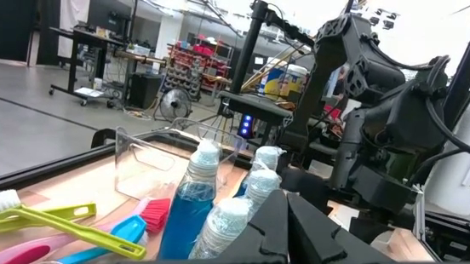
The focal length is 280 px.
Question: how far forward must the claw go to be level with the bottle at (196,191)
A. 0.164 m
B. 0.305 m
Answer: A

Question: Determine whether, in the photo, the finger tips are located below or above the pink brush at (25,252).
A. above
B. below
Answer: A

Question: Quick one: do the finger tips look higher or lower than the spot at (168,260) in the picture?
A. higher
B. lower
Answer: A

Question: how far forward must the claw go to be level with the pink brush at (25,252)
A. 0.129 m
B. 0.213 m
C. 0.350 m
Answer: A

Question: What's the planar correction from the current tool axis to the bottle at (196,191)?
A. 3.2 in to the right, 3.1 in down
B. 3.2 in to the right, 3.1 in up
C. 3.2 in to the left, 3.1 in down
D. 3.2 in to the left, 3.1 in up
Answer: C

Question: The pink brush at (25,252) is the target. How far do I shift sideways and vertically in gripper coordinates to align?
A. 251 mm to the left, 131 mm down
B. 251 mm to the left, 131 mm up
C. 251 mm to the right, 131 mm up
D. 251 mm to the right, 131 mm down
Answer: A

